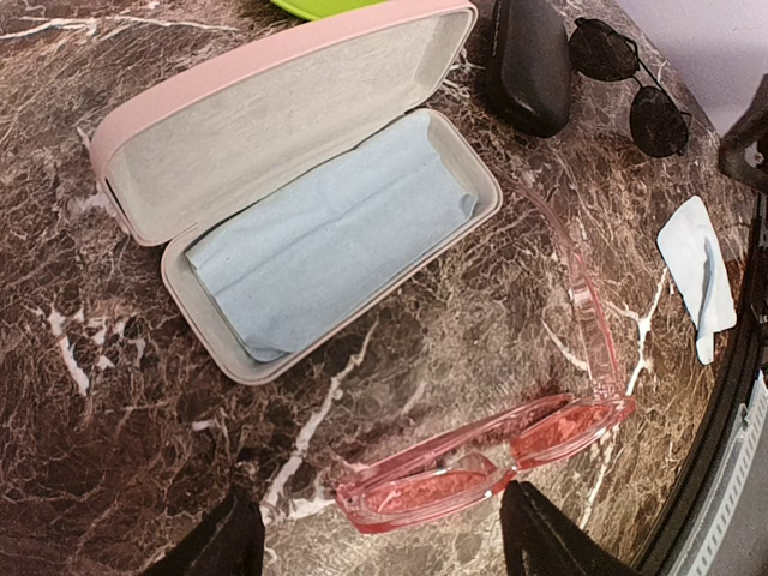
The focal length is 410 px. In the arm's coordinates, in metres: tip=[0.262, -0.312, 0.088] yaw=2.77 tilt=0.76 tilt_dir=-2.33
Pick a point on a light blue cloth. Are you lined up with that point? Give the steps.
Light blue cloth: pixel (289, 267)
Spot straight below the gripper: (321, 466)
Offset right in the picture ≈ -0.016 m
Offset up in the picture ≈ 0.084 m
Picture right, in the arm's axes = (cos(yaw), sin(yaw)) = (cos(2.77), sin(2.77)) = (-0.932, 0.363)
Picture up, in the arm's axes = (-sin(yaw), cos(yaw)) = (-0.363, -0.932)
Move = offset right * picture right + offset up * picture up = -0.016 * (-0.932, 0.363) + 0.084 * (-0.363, -0.932) = (-0.016, -0.084) m
New position = tip + move = (0.262, -0.312) + (-0.016, -0.084) = (0.246, -0.396) m
Distance to move = sqrt((-0.016)^2 + (-0.084)^2) = 0.086 m
Lined up (within 0.02 m)? 0.086 >= 0.02, so no
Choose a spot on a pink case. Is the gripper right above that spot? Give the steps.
Pink case: pixel (207, 143)
Spot straight below the gripper: (321, 466)
Offset right in the picture ≈ -0.054 m
Offset up in the picture ≈ 0.114 m
Picture right, in the arm's axes = (cos(yaw), sin(yaw)) = (cos(2.77), sin(2.77)) = (-0.932, 0.363)
Picture up, in the arm's axes = (-sin(yaw), cos(yaw)) = (-0.363, -0.932)
Move = offset right * picture right + offset up * picture up = -0.054 * (-0.932, 0.363) + 0.114 * (-0.363, -0.932) = (0.009, -0.126) m
New position = tip + move = (0.262, -0.312) + (0.009, -0.126) = (0.271, -0.438) m
Distance to move = sqrt(0.009^2 + (-0.126)^2) = 0.126 m
Lined up (within 0.02 m)? 0.126 >= 0.02, so no
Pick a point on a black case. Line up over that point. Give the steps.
Black case: pixel (529, 66)
Spot straight below the gripper: (321, 466)
Offset right in the picture ≈ 0.116 m
Offset up in the picture ≈ 0.222 m
Picture right, in the arm's axes = (cos(yaw), sin(yaw)) = (cos(2.77), sin(2.77)) = (-0.932, 0.363)
Picture up, in the arm's axes = (-sin(yaw), cos(yaw)) = (-0.363, -0.932)
Move = offset right * picture right + offset up * picture up = 0.116 * (-0.932, 0.363) + 0.222 * (-0.363, -0.932) = (-0.189, -0.165) m
New position = tip + move = (0.262, -0.312) + (-0.189, -0.165) = (0.073, -0.477) m
Distance to move = sqrt((-0.189)^2 + (-0.165)^2) = 0.251 m
Lined up to begin with (within 0.02 m)? 0.251 >= 0.02, so no
